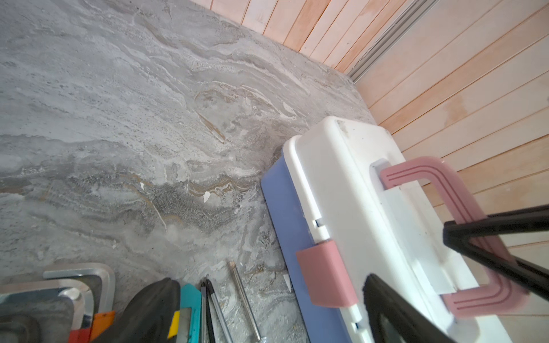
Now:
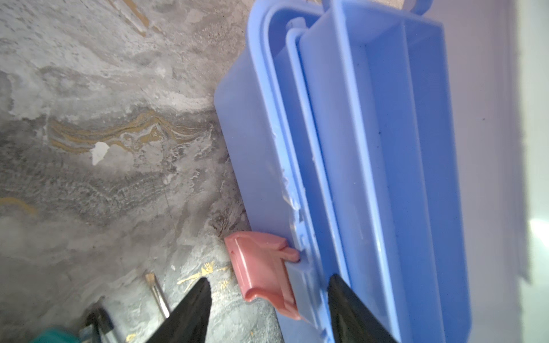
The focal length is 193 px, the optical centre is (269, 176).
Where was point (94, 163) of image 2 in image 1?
[204, 201]
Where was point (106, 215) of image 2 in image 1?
[209, 228]
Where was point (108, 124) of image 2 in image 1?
[210, 183]
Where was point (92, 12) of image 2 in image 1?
[204, 137]
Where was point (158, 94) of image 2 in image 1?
[230, 168]
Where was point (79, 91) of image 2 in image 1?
[199, 169]
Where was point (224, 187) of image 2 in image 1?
[265, 217]
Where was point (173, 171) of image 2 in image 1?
[238, 207]
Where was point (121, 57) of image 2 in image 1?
[215, 153]
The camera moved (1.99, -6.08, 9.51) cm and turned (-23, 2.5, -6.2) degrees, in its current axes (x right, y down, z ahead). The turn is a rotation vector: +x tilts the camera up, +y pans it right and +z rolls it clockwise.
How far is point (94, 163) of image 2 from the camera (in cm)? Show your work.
In image 1: (204, 201)
Lens distortion: small
Without the rotation = (204, 201) rotated by (23, -2.5, 6.2) degrees = (194, 114)
Parallax in x = 194 − 94 = 100 px
Pixels from centre = 194 − 269 = -75 px
Depth = (focal length × move right − pixels from centre × move ahead) ÷ parallax = (193 × 1.99 − (-75) × 9.51) ÷ 100 = (384.07 − (-713.25)) ÷ 100 = 1097.32 ÷ 100 = 11.0 cm
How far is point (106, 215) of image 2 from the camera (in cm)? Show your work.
In image 1: (209, 228)
Lens distortion: small
Without the rotation = (209, 228) rotated by (23, -2.5, 6.2) degrees = (200, 142)
Parallax in x = 200 − 106 = 94 px
Pixels from centre = 200 − 269 = -69 px
Depth = (focal length × move right − pixels from centre × move ahead) ÷ parallax = (193 × 1.99 − (-69) × 9.51) ÷ 94 = (384.07 − (-656.19)) ÷ 94 = 1040.26 ÷ 94 = 11.1 cm
